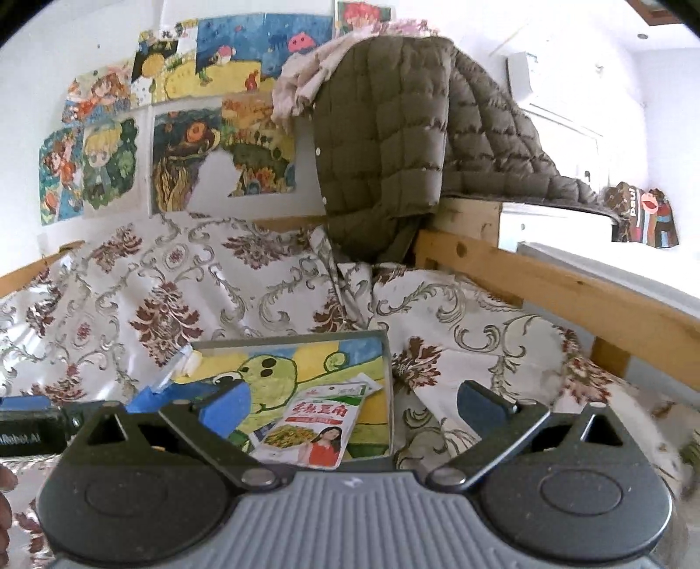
**Question:** Is the camera more than 21 inches away from the point at (142, 113)? Format: JSON
**Answer:** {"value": true}

**Question:** Is the camera more than 20 inches away from the point at (510, 395)? Format: JSON
**Answer:** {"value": false}

**Question:** Is the camera more than 8 inches away from the white snack packet seen at (321, 427)? Format: JSON
**Answer:** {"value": true}

**Question:** Is the camera more than 8 inches away from the point at (445, 347)? Format: JSON
**Answer:** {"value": true}

**Question:** Is the camera more than 36 inches away from the point at (190, 374)? Format: JSON
**Answer:** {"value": false}

**Question:** Is the camera more than 70 inches away from the point at (348, 146)? Format: JSON
**Answer:** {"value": false}

**Question:** How far apart are the point at (445, 347) and the white snack packet seen at (321, 427) in real space, point to point, in inches? Format: JSON
**Answer:** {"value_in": 7.7}

